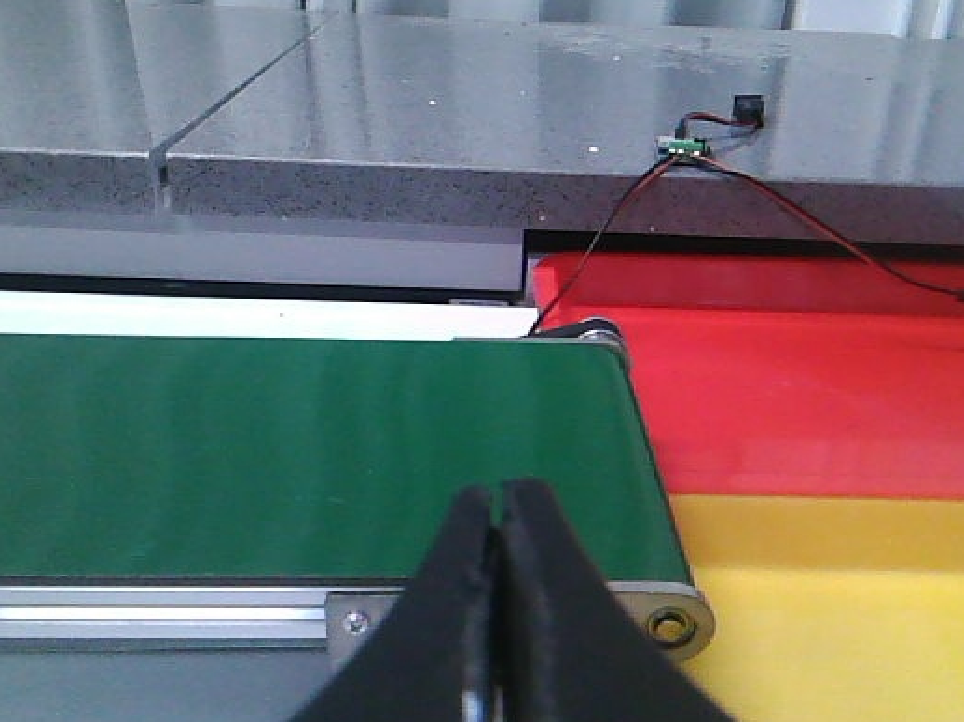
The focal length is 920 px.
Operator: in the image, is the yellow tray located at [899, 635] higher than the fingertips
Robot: No.
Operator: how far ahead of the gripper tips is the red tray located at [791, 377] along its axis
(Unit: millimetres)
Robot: Around 375 mm.
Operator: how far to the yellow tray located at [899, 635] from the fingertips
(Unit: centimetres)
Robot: Around 29 cm.
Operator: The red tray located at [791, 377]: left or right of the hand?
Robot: Right.
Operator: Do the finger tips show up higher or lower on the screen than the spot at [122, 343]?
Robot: Lower.
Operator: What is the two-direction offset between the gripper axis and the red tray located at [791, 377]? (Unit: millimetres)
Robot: Right 160 mm and down 150 mm.
